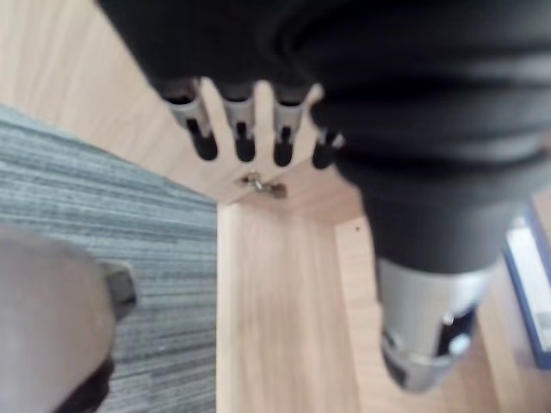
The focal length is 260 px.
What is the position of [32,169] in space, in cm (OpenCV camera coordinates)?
(-37.7, -6.5, 39.1)

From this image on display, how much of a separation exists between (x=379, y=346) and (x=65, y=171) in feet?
2.353

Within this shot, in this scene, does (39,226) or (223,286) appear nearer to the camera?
(39,226)

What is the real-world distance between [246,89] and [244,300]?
17.63 inches

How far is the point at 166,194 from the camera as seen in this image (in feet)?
1.710

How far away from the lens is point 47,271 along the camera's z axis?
0.227 feet

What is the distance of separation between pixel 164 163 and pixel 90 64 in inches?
6.84

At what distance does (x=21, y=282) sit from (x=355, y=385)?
73.4 centimetres

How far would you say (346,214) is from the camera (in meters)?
0.664

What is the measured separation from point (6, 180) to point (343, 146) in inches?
20.11

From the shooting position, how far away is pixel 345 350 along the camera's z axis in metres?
0.640

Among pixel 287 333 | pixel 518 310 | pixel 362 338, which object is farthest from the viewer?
pixel 362 338

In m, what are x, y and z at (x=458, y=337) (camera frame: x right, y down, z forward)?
(0.039, 0.028, 0.057)

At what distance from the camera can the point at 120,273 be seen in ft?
0.306

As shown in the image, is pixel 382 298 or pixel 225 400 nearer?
pixel 382 298

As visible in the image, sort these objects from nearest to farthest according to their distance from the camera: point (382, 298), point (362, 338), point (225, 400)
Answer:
point (382, 298)
point (225, 400)
point (362, 338)

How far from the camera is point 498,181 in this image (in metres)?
0.042

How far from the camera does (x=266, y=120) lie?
1.053 feet

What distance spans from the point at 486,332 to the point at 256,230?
0.415 meters

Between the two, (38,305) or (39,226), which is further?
(39,226)

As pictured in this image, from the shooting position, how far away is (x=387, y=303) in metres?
0.062

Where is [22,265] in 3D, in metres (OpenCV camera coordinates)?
(-0.065, 0.013, 0.065)

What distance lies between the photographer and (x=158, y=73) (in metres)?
0.077
